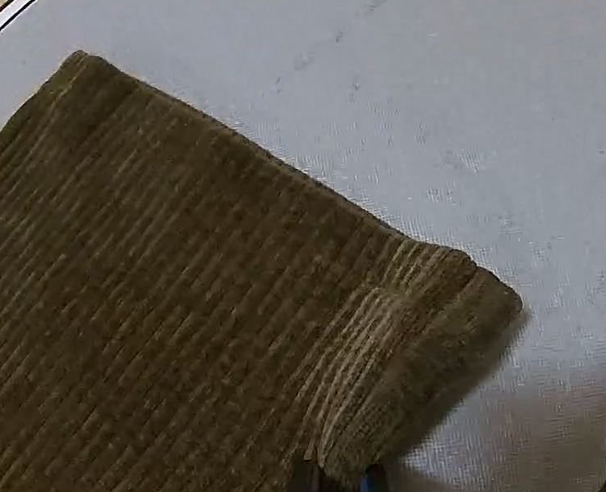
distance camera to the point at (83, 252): 188 millimetres
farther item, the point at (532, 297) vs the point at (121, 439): the point at (532, 297)
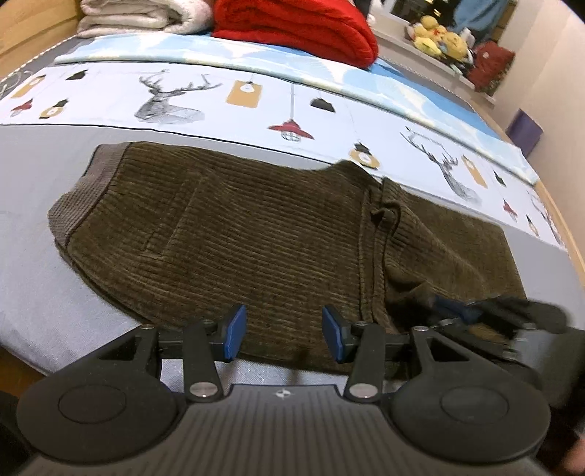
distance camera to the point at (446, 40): 1002 millimetres
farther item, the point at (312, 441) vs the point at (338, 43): the point at (338, 43)
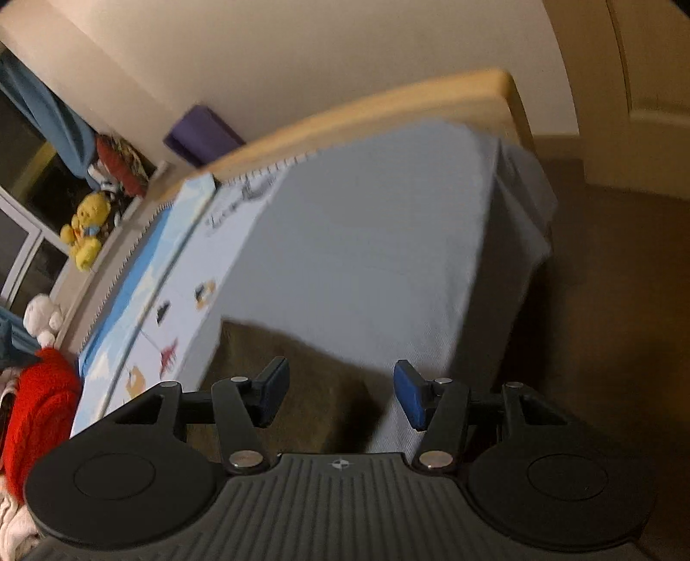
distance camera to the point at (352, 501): 47 millimetres
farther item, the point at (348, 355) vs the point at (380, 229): the point at (380, 229)
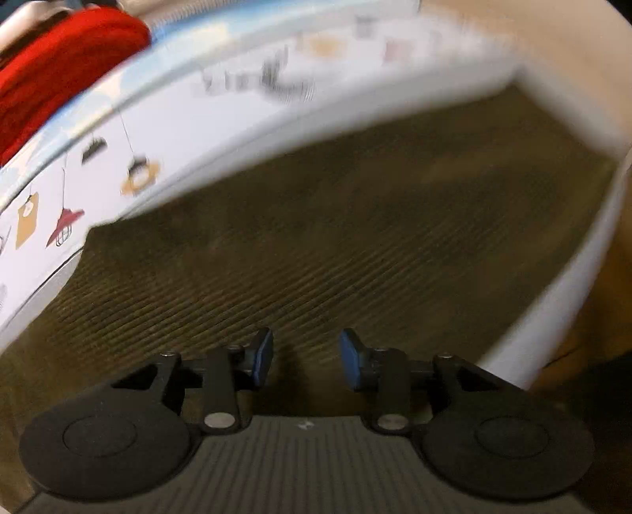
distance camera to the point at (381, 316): 192 millimetres
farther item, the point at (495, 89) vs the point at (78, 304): the point at (495, 89)
